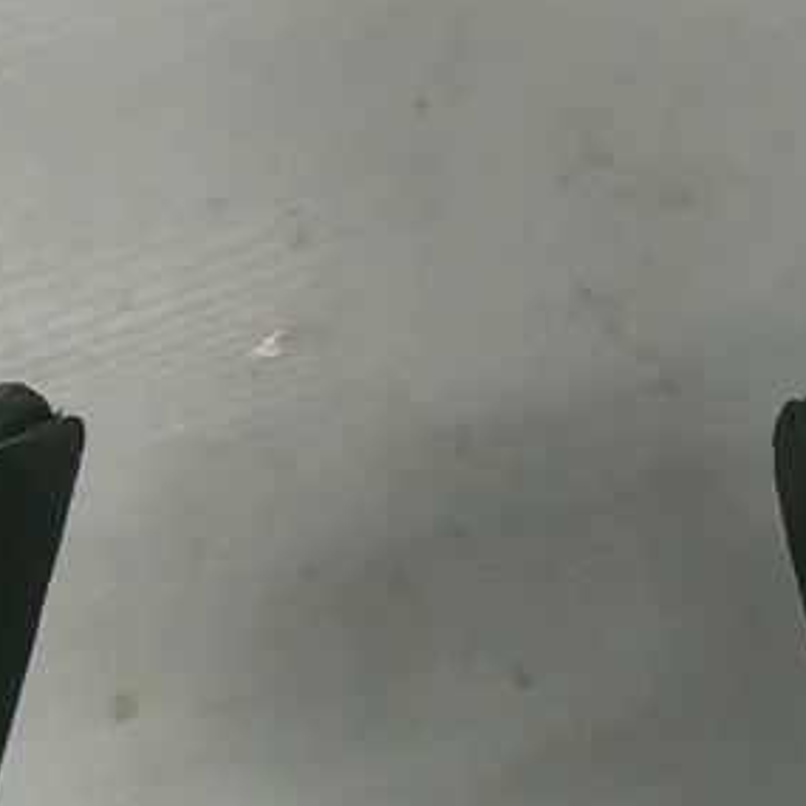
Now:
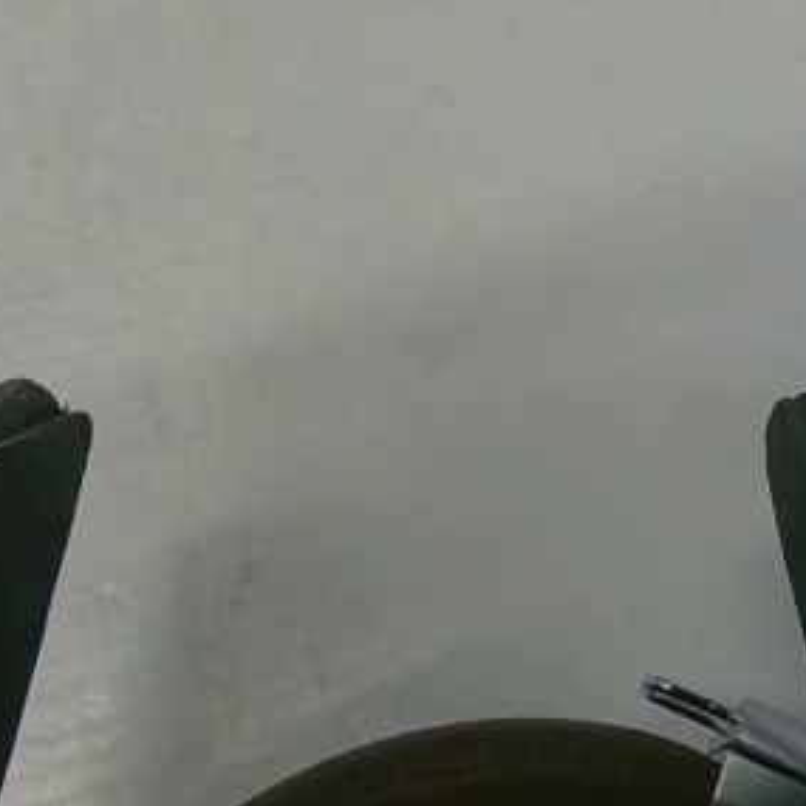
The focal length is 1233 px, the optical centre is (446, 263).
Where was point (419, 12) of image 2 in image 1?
out of view
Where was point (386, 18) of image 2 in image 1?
out of view
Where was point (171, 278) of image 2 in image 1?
out of view
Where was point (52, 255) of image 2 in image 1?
out of view
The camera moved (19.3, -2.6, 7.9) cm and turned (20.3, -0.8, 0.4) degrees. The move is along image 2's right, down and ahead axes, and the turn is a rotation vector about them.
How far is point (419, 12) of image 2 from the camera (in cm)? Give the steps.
In image 1: out of view, so can't triangulate
Depth ~ 24.6 cm
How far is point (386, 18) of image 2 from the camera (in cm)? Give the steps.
In image 1: out of view, so can't triangulate
Depth ~ 24.5 cm
